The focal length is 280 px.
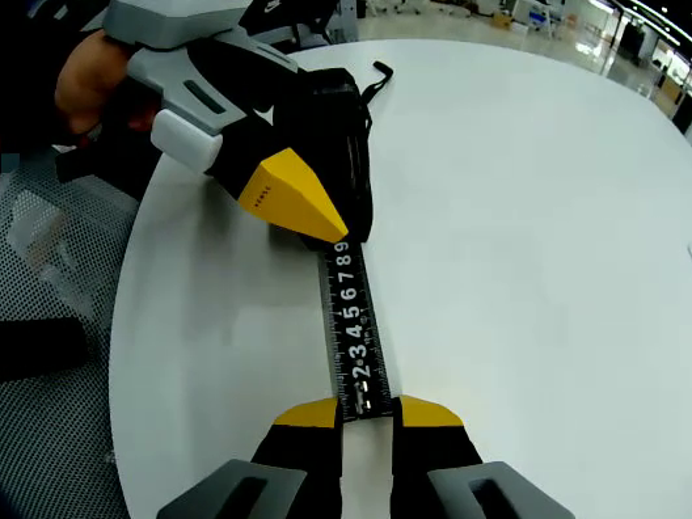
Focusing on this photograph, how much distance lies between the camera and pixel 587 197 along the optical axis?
15.1 centimetres

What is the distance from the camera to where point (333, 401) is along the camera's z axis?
0.096 m

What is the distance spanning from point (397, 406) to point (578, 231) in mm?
167

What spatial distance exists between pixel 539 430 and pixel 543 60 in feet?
1.632

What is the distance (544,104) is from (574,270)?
202 millimetres

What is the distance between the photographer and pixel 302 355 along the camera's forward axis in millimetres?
136

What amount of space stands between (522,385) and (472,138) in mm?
179

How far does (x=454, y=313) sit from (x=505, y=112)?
20.0 centimetres

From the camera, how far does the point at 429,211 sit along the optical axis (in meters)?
0.162

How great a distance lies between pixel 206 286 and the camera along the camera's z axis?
0.527 ft

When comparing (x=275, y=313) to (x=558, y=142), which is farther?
(x=558, y=142)

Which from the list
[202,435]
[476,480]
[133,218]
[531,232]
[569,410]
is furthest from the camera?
[133,218]

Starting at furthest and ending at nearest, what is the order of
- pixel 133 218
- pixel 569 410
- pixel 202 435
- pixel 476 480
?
1. pixel 133 218
2. pixel 202 435
3. pixel 569 410
4. pixel 476 480

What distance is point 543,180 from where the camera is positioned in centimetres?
16.2

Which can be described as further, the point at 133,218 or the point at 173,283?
the point at 133,218

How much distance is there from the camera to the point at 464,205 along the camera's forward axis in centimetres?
16.1

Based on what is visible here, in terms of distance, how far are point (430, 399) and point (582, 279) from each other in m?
0.122

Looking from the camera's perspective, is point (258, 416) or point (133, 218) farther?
point (133, 218)

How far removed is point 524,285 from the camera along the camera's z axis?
134mm

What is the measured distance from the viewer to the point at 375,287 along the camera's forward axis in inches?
5.76

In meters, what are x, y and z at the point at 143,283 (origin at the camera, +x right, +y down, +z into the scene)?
(-0.155, 0.018, 0.170)

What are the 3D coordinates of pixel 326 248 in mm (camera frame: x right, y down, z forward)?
(-11, -6, 153)

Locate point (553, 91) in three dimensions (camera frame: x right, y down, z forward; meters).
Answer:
(0.246, -0.208, 0.219)
